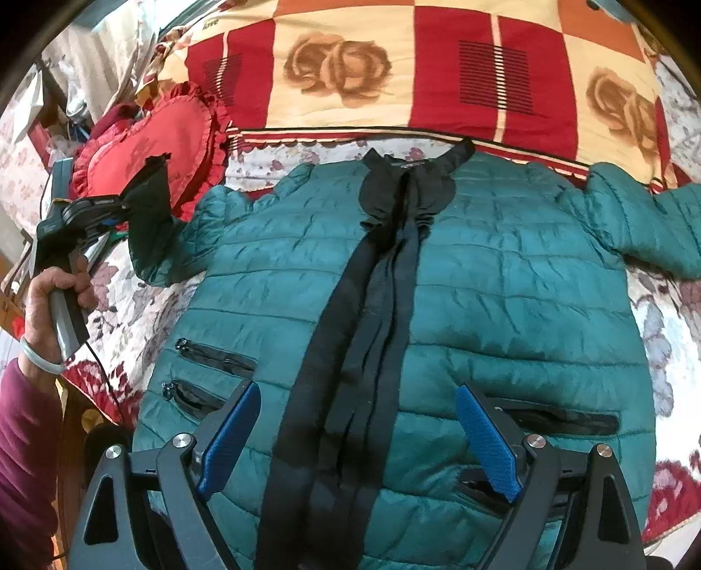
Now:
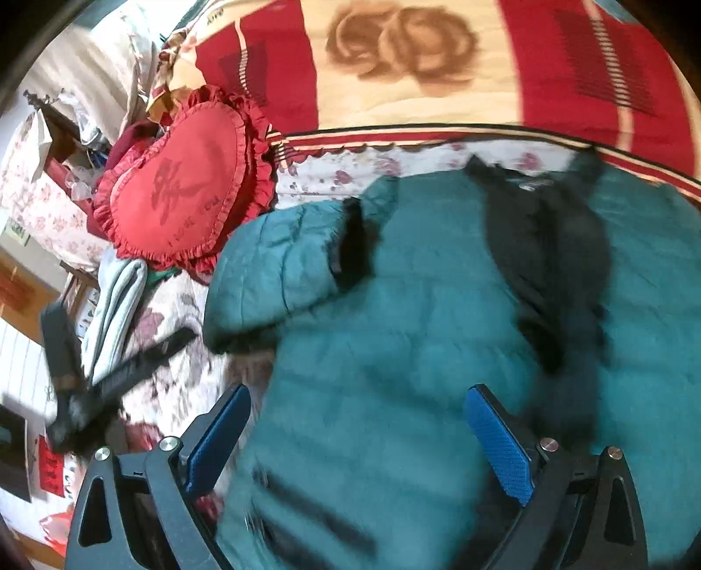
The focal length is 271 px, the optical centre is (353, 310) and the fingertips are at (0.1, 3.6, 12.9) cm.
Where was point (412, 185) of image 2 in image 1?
[323, 169]
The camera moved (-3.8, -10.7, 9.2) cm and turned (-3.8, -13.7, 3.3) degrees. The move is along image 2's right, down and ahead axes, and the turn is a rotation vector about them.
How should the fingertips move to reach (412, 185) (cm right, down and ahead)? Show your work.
Match in image 1: (323, 169)
Lens distortion: too large to triangulate
Depth: about 28.6 cm
Right of the camera: about 7.0 cm
Down from the camera: about -14.6 cm
Offset = (right, down, depth) - fingertips = (7.0, -14.6, 28.6) - (0.1, 3.6, 12.9) = (6.9, -18.2, 15.7) cm
Between the fingers? no
